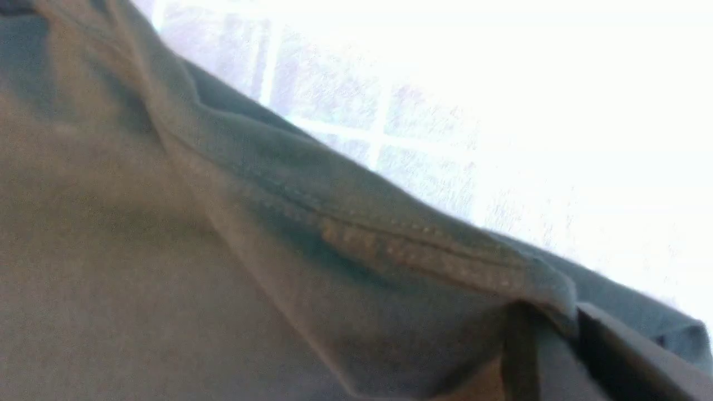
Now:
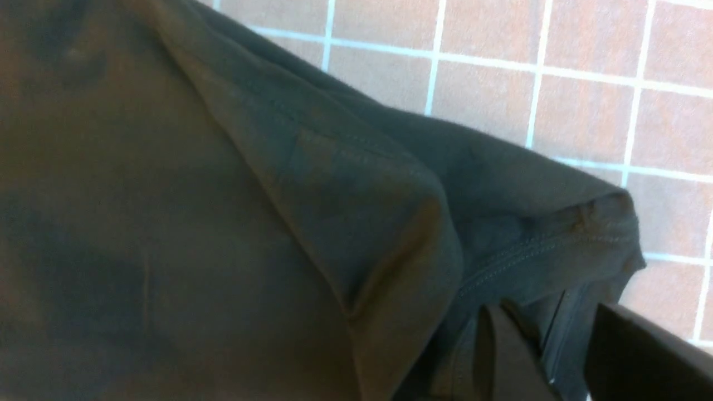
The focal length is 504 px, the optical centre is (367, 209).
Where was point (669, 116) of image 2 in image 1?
out of view
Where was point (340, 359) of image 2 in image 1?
out of view
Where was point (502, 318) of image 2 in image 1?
on the gripper
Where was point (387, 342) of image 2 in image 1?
out of view
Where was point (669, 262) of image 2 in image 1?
out of view
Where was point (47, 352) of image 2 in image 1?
out of view
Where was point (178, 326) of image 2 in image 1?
out of view
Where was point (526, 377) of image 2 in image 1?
on the gripper
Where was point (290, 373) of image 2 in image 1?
out of view
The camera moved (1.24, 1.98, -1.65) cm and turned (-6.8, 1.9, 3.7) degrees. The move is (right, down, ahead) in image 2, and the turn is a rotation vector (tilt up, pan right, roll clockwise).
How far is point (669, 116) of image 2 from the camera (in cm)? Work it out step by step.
Match in image 1: out of view, so can't triangulate
Depth by eye ~ 25.4 cm
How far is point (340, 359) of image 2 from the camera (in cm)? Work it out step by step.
Match in image 1: out of view, so can't triangulate
Depth by eye ~ 23.2 cm
